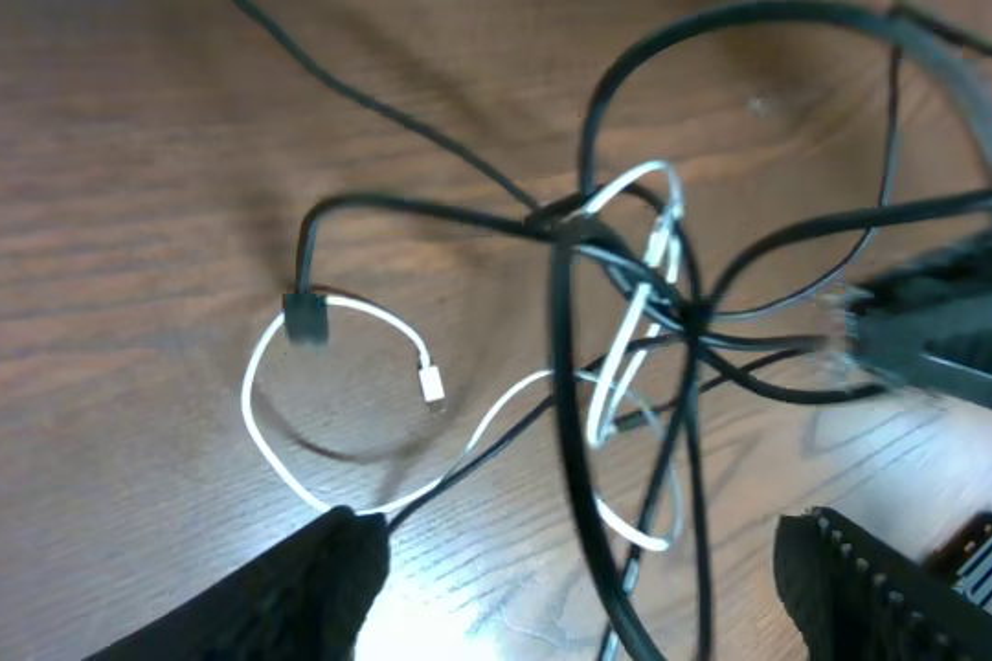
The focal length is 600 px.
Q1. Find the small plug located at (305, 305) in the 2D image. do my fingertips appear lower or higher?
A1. Lower.

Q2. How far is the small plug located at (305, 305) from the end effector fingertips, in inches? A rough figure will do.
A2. 9 in.

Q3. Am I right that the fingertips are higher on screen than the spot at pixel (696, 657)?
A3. Yes.

